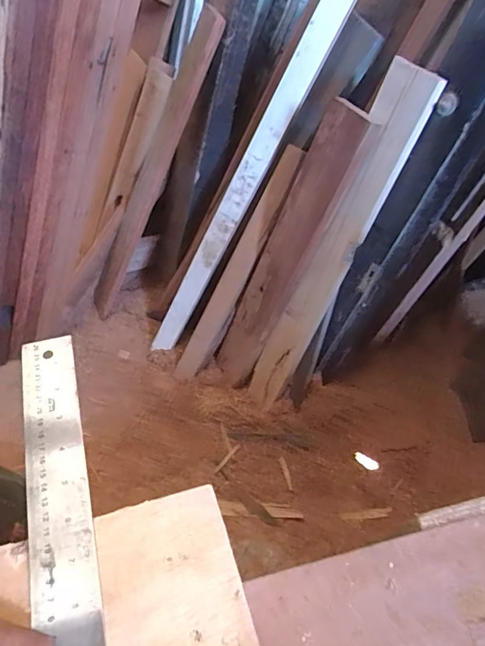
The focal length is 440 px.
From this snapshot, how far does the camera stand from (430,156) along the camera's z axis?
82.6cm

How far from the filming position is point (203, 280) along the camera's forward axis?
122.3cm

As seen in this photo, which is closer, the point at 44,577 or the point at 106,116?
the point at 44,577

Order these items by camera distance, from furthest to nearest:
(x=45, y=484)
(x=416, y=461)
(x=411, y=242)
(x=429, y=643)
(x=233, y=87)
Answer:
(x=416, y=461) → (x=233, y=87) → (x=411, y=242) → (x=429, y=643) → (x=45, y=484)

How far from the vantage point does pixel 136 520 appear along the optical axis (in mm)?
296

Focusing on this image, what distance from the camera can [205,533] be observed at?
0.969 feet

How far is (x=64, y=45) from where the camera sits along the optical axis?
842 millimetres

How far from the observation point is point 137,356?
1393 millimetres

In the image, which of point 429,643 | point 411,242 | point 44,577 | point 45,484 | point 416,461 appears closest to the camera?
point 44,577

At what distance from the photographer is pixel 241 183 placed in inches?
42.65

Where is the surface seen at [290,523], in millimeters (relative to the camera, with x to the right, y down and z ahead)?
(119, 491, 1086)

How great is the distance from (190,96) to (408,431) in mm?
1058

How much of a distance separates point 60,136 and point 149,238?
20.62 inches

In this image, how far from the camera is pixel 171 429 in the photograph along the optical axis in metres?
1.241

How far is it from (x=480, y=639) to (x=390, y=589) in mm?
87

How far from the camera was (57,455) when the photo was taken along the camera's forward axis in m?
0.318

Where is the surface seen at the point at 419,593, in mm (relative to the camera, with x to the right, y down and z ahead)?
(171, 262, 428)

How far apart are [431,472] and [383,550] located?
0.783 meters

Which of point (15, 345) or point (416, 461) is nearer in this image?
point (416, 461)

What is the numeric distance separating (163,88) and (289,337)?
769 mm

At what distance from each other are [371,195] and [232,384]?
0.649 meters

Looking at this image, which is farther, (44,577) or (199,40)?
(199,40)

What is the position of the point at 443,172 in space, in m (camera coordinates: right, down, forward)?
(0.371, -0.279, 0.818)
